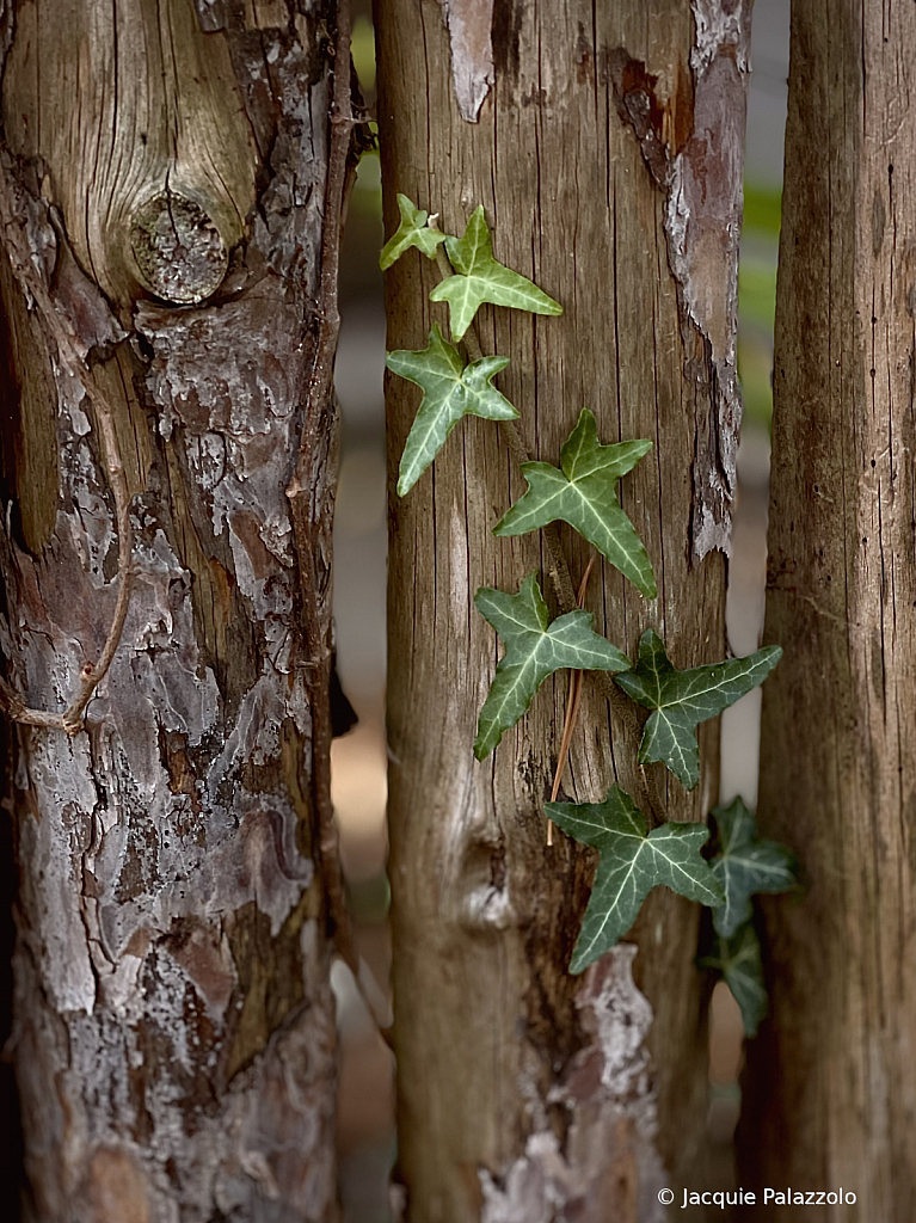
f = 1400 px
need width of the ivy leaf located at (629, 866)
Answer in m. I'd estimate 0.052 metres.
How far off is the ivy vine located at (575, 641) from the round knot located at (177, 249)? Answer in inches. I get 6.3 inches.
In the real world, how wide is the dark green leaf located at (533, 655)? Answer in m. Probably around 0.049 metres.
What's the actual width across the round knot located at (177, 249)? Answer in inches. I'd say 1.3 inches.
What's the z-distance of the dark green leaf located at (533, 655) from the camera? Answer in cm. It's 42.1 centimetres away.
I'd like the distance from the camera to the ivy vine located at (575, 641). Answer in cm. I'd say 41.8 centimetres.
